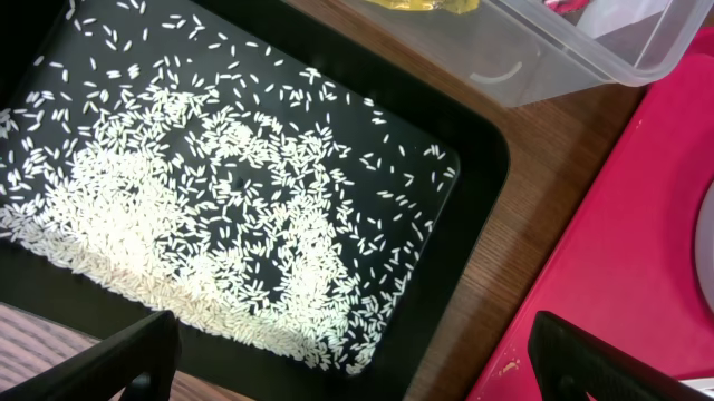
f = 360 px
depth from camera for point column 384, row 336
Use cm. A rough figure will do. 23
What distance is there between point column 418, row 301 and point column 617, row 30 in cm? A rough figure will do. 18
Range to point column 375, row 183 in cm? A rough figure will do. 23
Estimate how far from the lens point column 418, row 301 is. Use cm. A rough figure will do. 22
